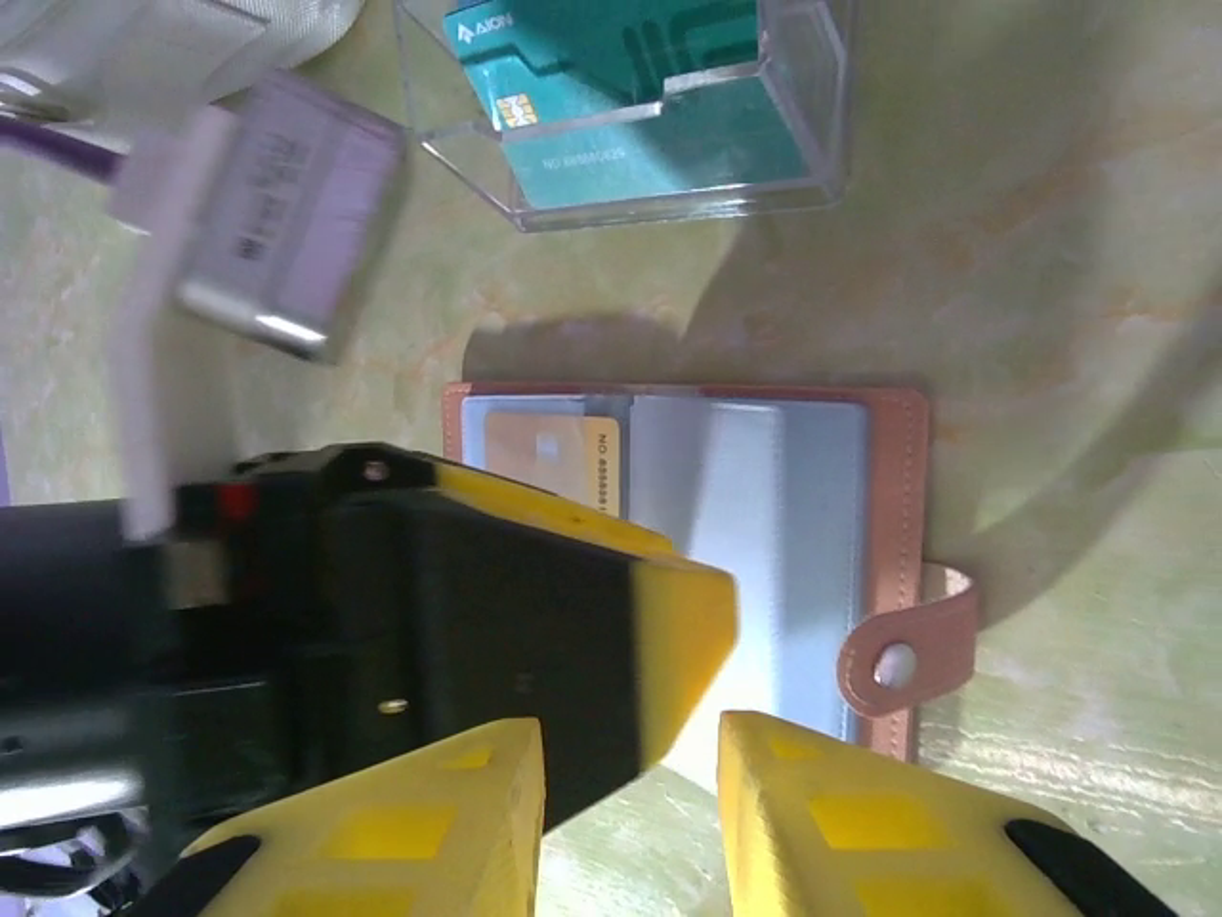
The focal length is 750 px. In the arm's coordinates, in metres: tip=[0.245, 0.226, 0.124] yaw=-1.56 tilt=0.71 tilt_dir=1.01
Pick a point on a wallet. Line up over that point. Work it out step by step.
Wallet: at (791, 488)
Spot straight below the gripper: (888, 578)
Error right in the image ≈ -0.022 m
Error up in the image ≈ 0.021 m
Image right, in the arm's axes = (cos(yaw), sin(yaw)) = (cos(-1.56), sin(-1.56)) = (0.011, -1.000)
Image up, in the arm's axes = (-sin(yaw), cos(yaw)) = (1.000, 0.011)
Move = error right × image right + error up × image up = -0.022 × (0.011, -1.000) + 0.021 × (1.000, 0.011) = (0.021, 0.022) m
Goal = tip + move = (0.245, 0.226) + (0.021, 0.022) = (0.266, 0.248) m
Length of the move = √(0.021² + 0.022²) = 0.030 m
Lined up before the move (within 0.02 m)? 0.030 ≥ 0.02, so no
